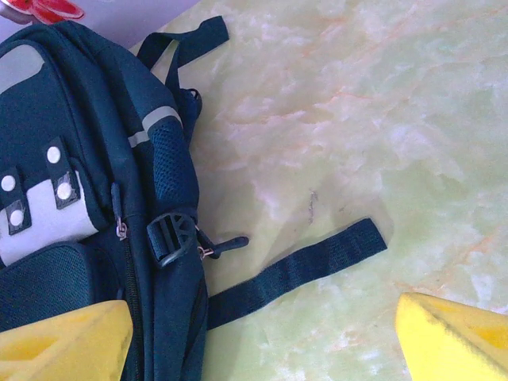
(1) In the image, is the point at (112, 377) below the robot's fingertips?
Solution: yes
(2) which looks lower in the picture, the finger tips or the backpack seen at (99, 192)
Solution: the finger tips
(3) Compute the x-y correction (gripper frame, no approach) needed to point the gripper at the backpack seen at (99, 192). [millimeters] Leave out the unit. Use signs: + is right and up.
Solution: [-129, -33]
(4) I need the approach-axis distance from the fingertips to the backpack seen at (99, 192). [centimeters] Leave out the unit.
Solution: 15.7
